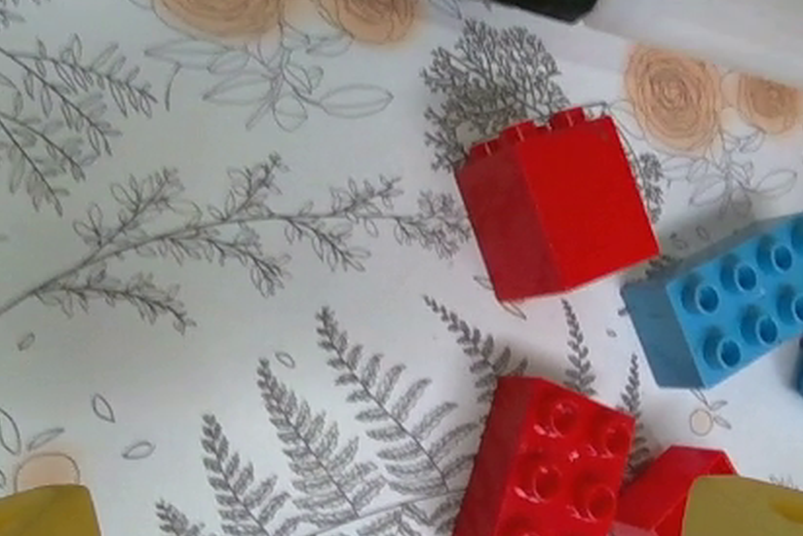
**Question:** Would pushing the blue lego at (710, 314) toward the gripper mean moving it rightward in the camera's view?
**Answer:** no

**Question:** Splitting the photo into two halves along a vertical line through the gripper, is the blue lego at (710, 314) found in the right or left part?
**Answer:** right

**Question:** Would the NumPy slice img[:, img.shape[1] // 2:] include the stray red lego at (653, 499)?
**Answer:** yes

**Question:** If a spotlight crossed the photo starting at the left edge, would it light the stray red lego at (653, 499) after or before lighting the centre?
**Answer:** after

